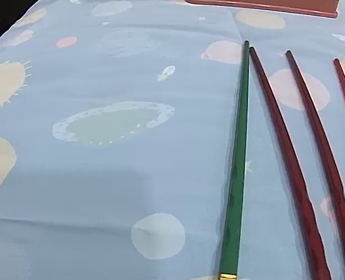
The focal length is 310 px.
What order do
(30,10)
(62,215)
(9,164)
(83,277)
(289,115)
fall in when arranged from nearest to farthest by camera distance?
(83,277), (62,215), (9,164), (289,115), (30,10)

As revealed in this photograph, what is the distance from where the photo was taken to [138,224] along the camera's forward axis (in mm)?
141

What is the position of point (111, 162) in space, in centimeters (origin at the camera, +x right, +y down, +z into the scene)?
(-3.3, 1.1, 16.8)

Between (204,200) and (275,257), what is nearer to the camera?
(275,257)

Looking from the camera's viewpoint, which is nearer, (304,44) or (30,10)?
(304,44)

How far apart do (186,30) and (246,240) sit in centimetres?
20.3

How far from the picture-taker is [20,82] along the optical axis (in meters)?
0.231

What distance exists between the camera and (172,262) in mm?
128

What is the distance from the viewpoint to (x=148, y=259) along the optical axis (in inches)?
5.07

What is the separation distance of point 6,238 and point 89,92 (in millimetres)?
113

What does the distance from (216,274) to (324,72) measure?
0.621 ft

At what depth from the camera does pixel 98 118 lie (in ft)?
0.631

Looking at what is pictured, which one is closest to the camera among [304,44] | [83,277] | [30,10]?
[83,277]

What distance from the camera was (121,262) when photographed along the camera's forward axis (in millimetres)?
128

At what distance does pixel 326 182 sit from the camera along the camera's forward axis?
155 millimetres

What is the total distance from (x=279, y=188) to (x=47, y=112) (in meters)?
0.154

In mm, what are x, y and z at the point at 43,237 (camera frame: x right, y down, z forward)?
(-63, 44, 137)

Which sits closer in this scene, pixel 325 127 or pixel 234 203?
pixel 234 203

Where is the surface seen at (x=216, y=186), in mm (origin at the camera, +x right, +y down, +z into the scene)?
(22, 23, 155)

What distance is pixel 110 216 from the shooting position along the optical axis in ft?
0.473

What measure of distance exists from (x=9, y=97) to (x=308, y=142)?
0.214m

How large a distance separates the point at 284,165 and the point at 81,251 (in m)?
0.115

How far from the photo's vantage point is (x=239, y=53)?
24.4 centimetres
